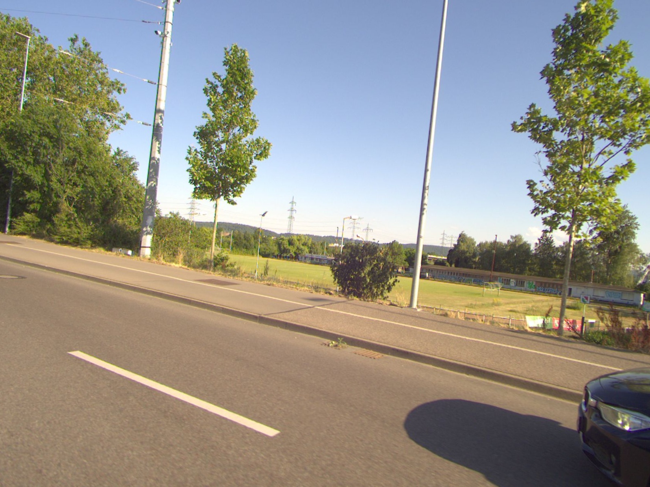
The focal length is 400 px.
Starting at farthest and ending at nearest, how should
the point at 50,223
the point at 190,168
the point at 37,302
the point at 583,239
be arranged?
the point at 50,223
the point at 190,168
the point at 583,239
the point at 37,302

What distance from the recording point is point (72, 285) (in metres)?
9.98

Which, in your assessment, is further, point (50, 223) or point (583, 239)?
point (50, 223)

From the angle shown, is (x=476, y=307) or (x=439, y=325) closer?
(x=439, y=325)

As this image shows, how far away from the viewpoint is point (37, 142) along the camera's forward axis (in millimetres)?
23370

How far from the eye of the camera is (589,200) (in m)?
9.33

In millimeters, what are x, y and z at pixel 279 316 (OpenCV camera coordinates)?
(-934, 1457, 8285)

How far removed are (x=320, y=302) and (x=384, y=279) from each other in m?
3.22

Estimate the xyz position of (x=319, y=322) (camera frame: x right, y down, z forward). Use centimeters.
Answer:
(-11, 155, 814)

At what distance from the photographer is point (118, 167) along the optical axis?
3043cm

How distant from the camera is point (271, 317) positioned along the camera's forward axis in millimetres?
8229

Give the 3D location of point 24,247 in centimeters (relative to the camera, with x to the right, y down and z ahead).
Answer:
(-1265, 19, 1743)

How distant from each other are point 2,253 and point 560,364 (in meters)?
17.4

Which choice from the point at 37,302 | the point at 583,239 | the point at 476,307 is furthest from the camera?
the point at 476,307

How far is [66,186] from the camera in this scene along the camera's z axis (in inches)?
1000

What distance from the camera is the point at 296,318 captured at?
27.4ft

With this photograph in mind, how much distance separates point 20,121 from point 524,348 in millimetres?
27449

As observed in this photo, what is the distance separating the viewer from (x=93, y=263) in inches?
567

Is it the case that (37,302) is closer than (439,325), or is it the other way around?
(37,302)

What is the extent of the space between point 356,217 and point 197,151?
11.1 metres

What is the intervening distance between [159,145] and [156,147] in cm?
19

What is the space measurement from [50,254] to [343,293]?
11.5m

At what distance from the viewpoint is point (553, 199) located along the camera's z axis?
10.6 m
